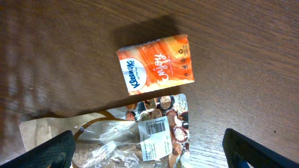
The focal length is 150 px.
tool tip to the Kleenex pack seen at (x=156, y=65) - 3 inches
